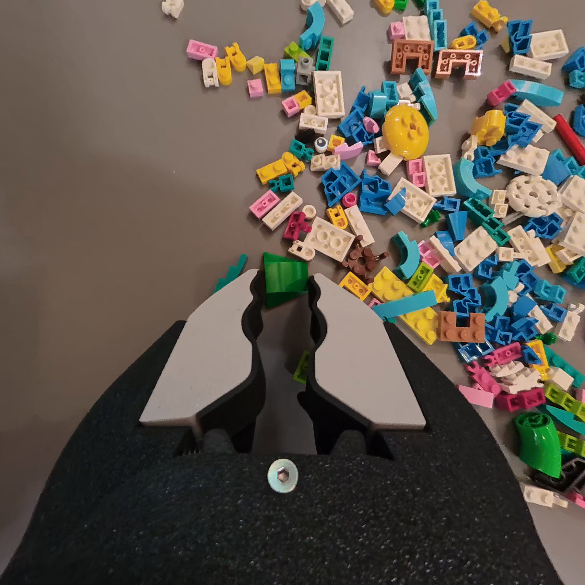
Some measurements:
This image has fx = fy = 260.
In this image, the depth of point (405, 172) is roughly 158 millimetres.
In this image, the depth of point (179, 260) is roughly 142 millimetres.
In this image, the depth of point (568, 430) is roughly 152 millimetres.
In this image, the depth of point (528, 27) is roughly 164 millimetres.
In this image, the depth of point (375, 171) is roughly 157 millimetres.
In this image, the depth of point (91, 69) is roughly 148 millimetres.
